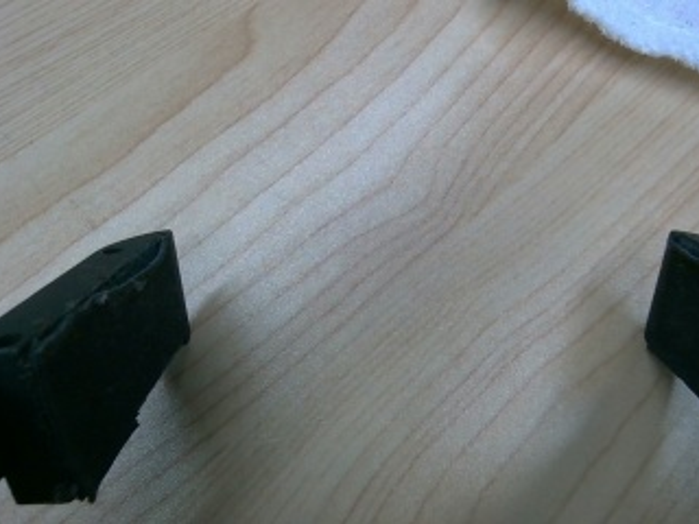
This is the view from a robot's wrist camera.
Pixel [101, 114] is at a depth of 12.1 cm.
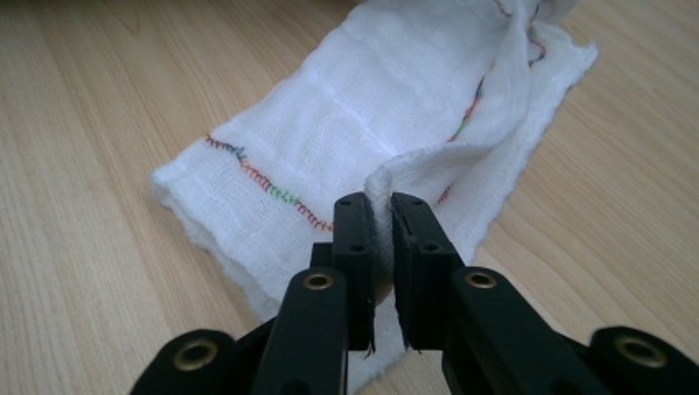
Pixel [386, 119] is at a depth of 17.8 cm.
